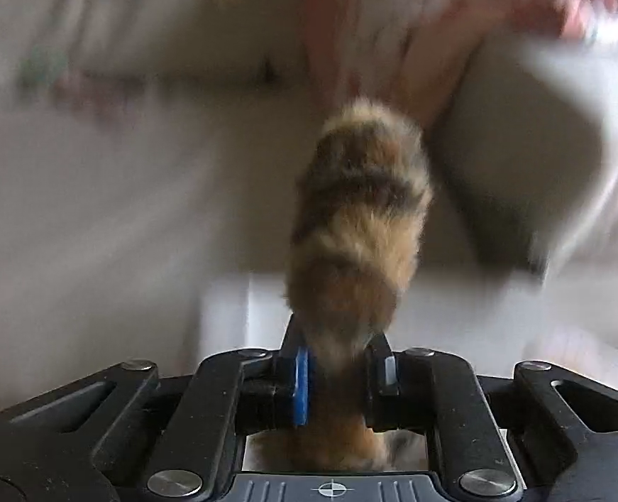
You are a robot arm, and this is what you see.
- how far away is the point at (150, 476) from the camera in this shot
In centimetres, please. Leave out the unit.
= 6.5
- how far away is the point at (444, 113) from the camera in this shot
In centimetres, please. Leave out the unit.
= 57.3
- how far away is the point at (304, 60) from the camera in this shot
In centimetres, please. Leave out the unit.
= 81.2
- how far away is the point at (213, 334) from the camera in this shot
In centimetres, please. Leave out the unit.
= 32.9
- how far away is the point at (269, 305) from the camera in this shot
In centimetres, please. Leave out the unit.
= 35.0
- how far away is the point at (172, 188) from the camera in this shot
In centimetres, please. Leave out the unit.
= 56.7
